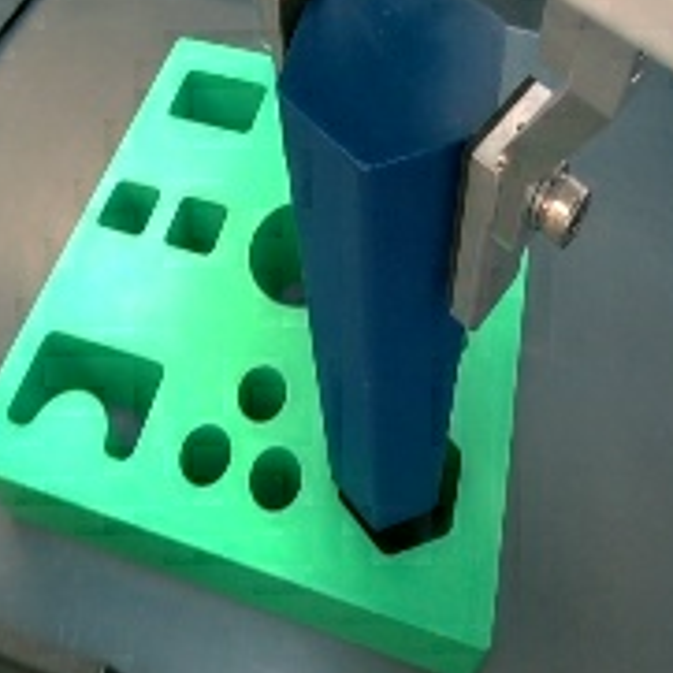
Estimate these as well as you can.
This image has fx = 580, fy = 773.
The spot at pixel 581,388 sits 12.2 in from the camera.
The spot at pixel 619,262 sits 13.6 in from the camera.
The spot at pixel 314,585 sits 8.7 in from the camera.
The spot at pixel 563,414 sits 12.0 in from the camera.
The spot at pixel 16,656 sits 8.2 in from the camera.
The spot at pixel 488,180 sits 4.1 in from the camera.
